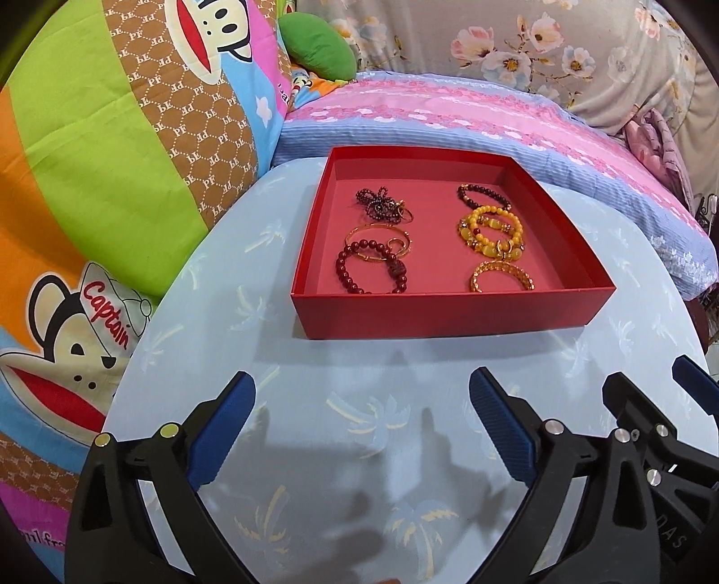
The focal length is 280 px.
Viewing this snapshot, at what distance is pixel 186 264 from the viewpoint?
24.9 centimetres

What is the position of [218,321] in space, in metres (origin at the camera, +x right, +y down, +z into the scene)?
(-0.115, 0.024, 0.204)

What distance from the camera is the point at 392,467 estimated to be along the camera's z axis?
0.135 m

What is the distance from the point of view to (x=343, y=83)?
69.9 cm

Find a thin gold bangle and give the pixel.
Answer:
(379, 235)

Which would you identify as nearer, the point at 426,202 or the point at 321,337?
the point at 321,337

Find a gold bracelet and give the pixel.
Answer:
(500,276)

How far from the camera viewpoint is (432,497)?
4.78 inches

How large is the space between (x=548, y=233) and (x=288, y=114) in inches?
20.88

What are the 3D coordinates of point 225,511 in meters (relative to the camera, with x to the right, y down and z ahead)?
(-0.081, 0.133, 0.113)

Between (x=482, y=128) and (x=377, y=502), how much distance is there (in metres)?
0.574

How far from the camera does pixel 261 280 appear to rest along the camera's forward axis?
0.231 m

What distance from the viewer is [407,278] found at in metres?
0.226

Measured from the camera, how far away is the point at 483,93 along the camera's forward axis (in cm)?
72.6

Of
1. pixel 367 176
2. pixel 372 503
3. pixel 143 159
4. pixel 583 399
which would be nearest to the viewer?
pixel 372 503

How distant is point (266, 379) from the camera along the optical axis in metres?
0.173

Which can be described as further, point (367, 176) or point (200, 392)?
point (367, 176)

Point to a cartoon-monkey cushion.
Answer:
[112, 157]

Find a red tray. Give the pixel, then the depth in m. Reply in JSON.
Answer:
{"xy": [450, 309], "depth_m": 0.161}

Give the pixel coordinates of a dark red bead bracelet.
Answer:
[370,272]

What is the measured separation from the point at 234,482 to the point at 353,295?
0.138 meters

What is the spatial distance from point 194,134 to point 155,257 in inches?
5.94
